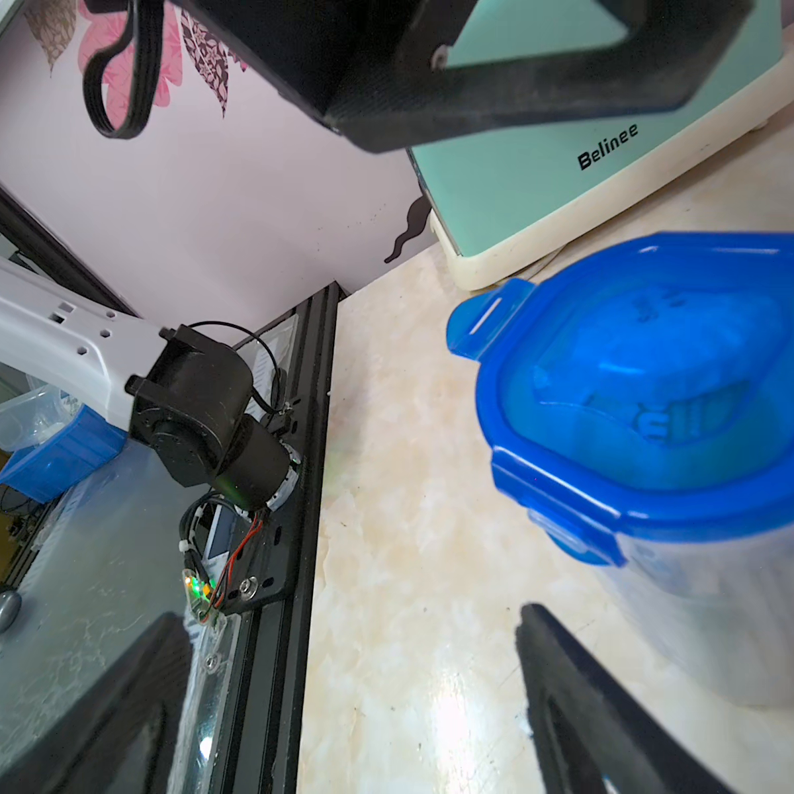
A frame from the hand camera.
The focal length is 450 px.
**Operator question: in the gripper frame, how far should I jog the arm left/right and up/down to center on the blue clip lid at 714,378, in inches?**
3.1 inches to the right / 1.8 inches up.

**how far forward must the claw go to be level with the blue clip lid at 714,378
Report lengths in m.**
About 0.025 meters.

